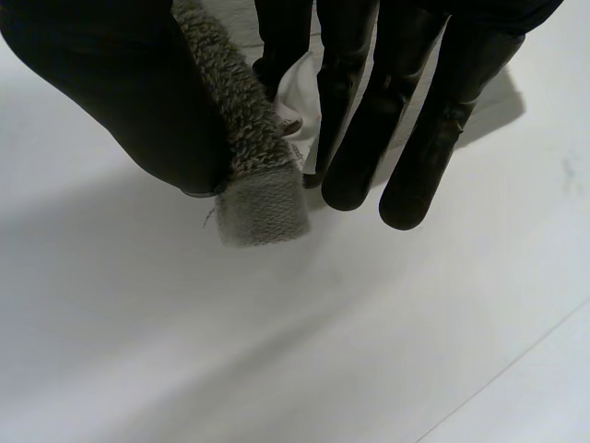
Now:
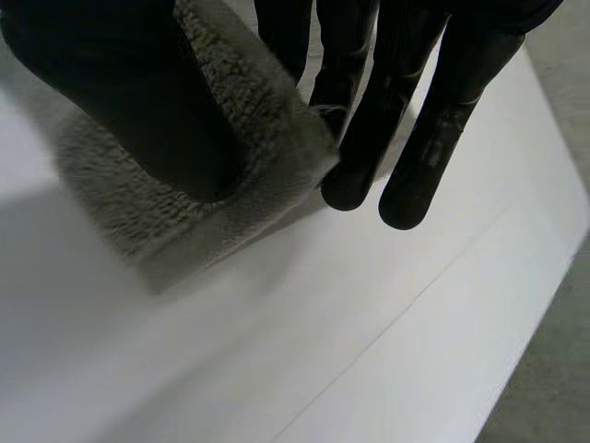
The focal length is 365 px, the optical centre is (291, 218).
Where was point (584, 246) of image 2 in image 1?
out of view
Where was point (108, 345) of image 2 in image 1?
[254, 366]
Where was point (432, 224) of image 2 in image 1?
[552, 266]
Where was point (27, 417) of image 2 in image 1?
[195, 418]
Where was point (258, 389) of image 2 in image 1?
[375, 417]
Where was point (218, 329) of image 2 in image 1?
[343, 358]
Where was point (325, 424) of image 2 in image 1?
out of view
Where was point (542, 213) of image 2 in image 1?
out of view
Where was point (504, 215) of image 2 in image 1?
out of view
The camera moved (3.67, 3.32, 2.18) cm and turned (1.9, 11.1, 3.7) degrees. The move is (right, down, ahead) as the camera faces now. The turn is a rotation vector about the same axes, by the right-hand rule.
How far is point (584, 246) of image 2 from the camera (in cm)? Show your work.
Same point in image 1: out of view, so can't triangulate
Depth ≈ 49.6 cm
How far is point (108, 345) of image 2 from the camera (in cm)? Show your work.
Same point in image 1: (254, 366)
Lens distortion: small
With the camera's turn undone = (254, 366) rotated by (-1.9, -11.1, -3.7) degrees = (190, 391)
Parallax in x = 190 - 108 = 82 px
Pixels from centre = 190 - 291 = -101 px
Depth = (focal length · move right - pixels from centre · move ahead) / parallax = (365 · 3.67 - (-101) · 2.18) / 82 = (1339.55 - (-220.18)) / 82 = 1559.73 / 82 = 19.0 cm
